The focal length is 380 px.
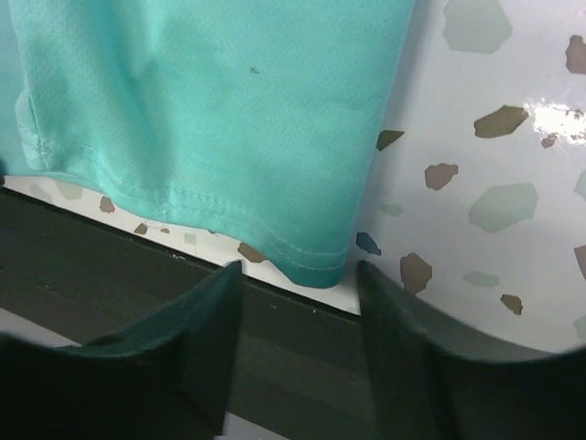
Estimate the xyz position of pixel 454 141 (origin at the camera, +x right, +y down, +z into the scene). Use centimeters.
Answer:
(4.9, -2.4, 11.3)

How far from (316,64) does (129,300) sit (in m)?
0.173

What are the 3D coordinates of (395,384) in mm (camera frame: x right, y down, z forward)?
(25, 40, 91)

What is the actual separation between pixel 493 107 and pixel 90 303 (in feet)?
0.773

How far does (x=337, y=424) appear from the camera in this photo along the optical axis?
0.662 ft

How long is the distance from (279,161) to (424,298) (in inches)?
3.05

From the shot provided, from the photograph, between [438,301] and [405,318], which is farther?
[438,301]

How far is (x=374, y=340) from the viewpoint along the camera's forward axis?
11.6 centimetres

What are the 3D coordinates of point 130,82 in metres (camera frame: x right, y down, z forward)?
(-0.054, -0.046, 0.128)

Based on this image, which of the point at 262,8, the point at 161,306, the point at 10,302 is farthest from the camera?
the point at 10,302

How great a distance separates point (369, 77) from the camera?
0.339 feet

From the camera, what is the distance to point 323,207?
0.126 meters

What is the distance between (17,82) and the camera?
163 mm

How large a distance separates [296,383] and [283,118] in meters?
0.142

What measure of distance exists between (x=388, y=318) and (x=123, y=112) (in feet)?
0.353

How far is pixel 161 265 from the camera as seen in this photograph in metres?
0.192

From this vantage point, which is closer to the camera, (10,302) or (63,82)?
(63,82)

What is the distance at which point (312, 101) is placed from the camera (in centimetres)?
11.1

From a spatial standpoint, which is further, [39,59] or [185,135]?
[185,135]

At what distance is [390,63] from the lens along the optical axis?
10.1cm

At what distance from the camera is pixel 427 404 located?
0.220 feet

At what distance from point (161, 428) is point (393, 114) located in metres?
0.101

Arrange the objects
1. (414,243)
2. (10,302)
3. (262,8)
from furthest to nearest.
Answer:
1. (10,302)
2. (414,243)
3. (262,8)
